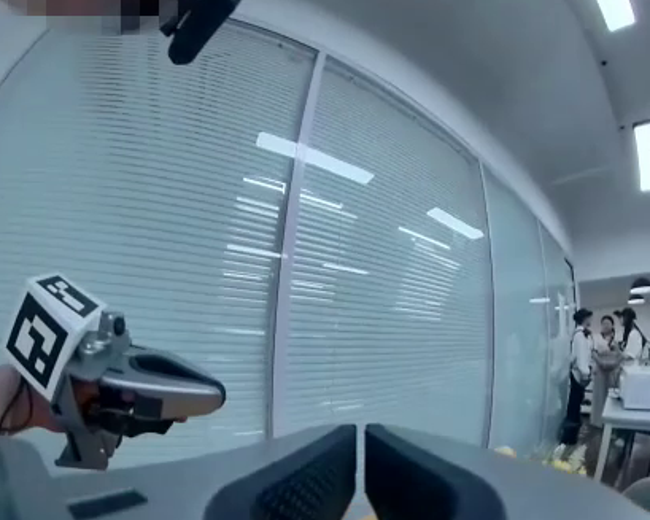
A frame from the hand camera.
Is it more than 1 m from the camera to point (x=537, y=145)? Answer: yes
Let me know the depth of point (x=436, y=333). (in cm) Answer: 88.6 cm
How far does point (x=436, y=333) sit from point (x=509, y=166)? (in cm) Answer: 182.1 cm
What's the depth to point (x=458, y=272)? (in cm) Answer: 103.8 cm
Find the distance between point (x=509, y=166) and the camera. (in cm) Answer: 172.7 cm
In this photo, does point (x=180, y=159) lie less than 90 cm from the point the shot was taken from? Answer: yes
